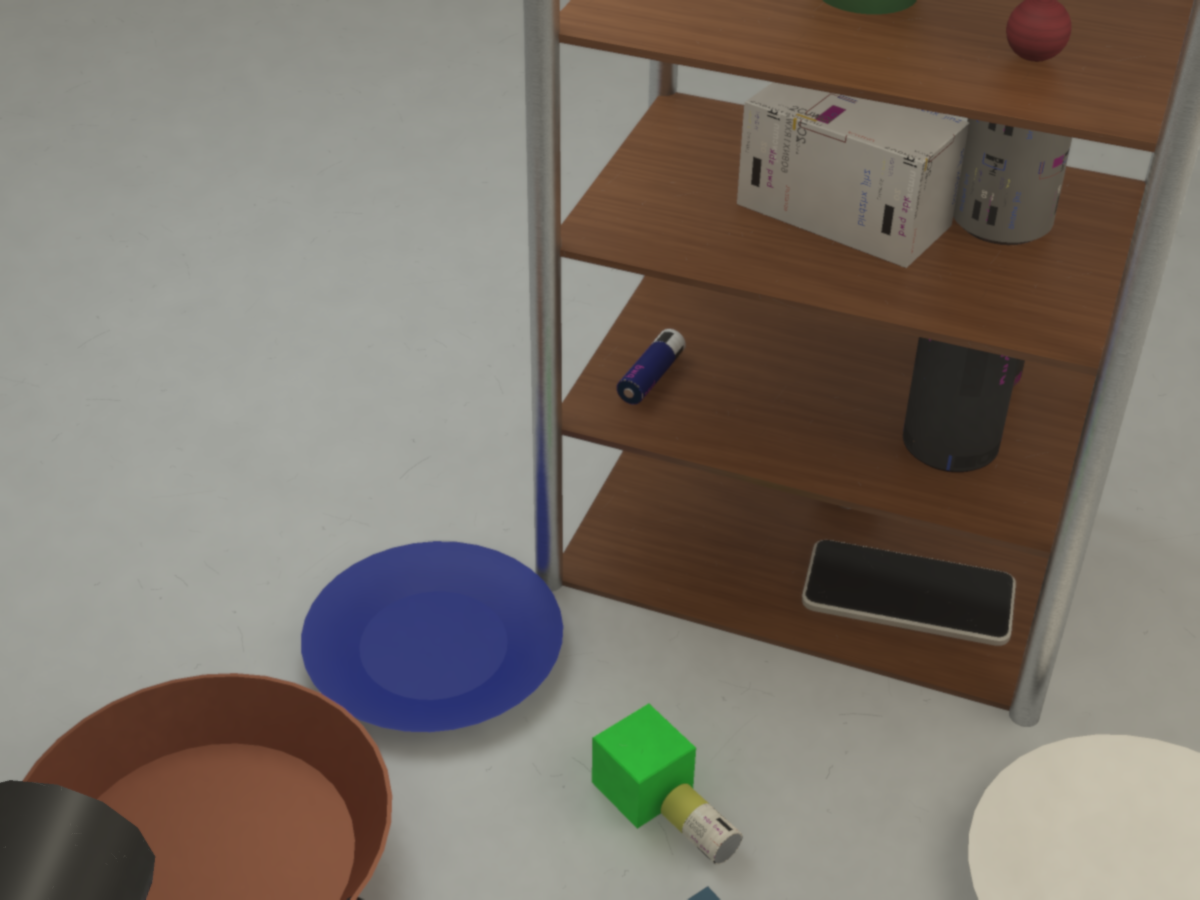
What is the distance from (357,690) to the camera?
1.14 metres

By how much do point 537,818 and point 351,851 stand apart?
12.2cm

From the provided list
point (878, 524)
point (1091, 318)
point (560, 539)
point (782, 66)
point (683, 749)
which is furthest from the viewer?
point (878, 524)

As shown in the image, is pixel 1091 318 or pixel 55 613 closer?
pixel 1091 318

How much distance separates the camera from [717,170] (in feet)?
3.66

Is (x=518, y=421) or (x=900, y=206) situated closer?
(x=900, y=206)

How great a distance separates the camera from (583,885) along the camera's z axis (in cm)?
102.8

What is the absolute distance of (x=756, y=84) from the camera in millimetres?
1852

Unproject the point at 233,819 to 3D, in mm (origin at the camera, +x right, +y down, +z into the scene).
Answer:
(-238, 240, 1059)

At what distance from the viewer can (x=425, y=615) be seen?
3.942 feet

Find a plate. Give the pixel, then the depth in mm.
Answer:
(432, 636), 1186 mm

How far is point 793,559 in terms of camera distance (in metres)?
1.25

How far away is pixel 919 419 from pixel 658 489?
0.28m

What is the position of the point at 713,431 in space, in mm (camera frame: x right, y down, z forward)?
(79, -13, 1134)

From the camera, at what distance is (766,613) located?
1.21 metres

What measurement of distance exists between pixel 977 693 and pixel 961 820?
109 millimetres

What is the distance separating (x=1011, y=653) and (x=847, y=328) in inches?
10.56

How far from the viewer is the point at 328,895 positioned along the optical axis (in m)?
1.02

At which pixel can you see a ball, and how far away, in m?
(1038, 29), 0.898 m
